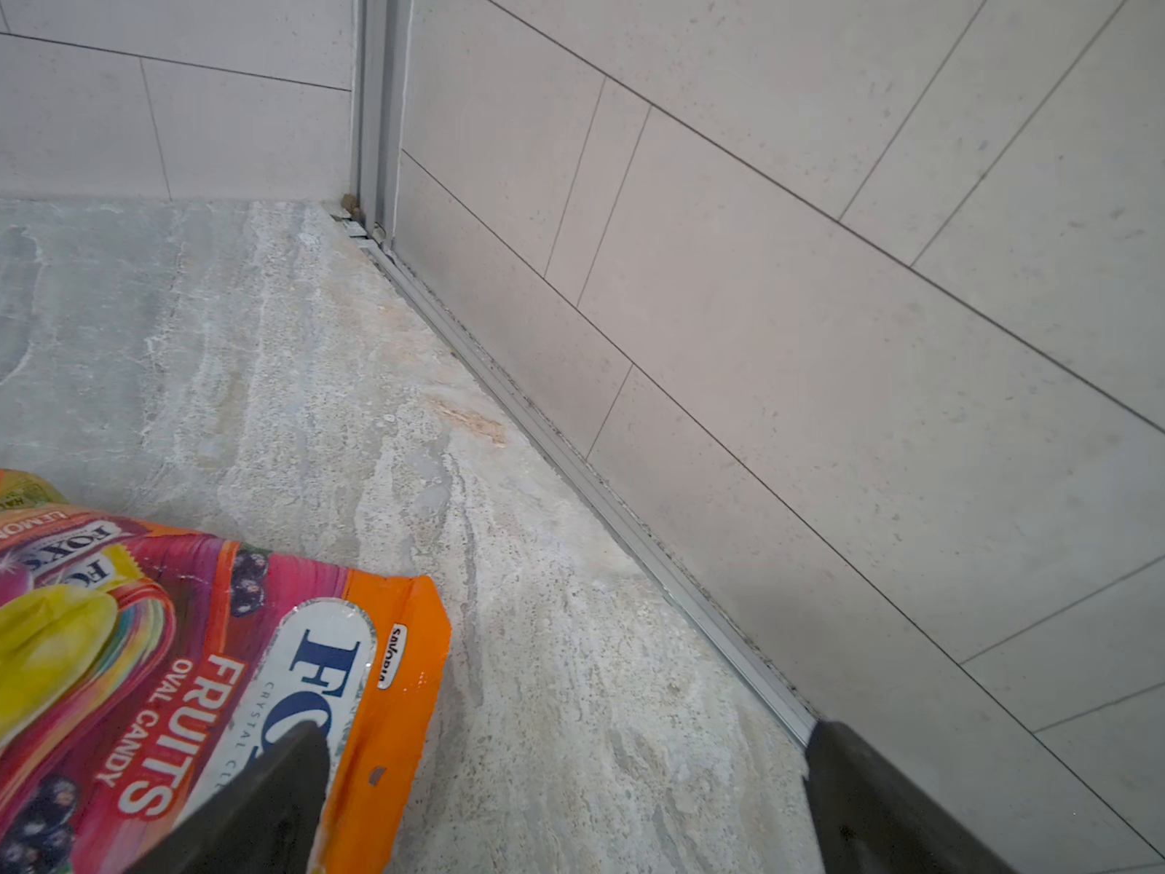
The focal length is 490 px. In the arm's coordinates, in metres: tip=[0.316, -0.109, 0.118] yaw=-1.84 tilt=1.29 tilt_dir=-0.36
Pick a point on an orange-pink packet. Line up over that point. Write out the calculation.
Orange-pink packet: pixel (116, 682)
Spot straight below the gripper: (466, 869)
Error right in the picture ~ -0.116 m
Error up in the picture ~ 0.033 m
Picture right, in the arm's axes = (cos(yaw), sin(yaw)) = (cos(-1.84), sin(-1.84)) = (-0.266, -0.964)
Picture up, in the arm's axes = (-sin(yaw), cos(yaw)) = (0.964, -0.266)
Move = error right * picture right + error up * picture up = -0.116 * (-0.266, -0.964) + 0.033 * (0.964, -0.266) = (0.063, 0.103) m
New position = tip + move = (0.316, -0.109) + (0.063, 0.103) = (0.379, -0.006) m
Length of the move = sqrt(0.063**2 + 0.103**2) = 0.121 m
Lined up before the move (within 0.02 m)? 0.121 >= 0.02, so no
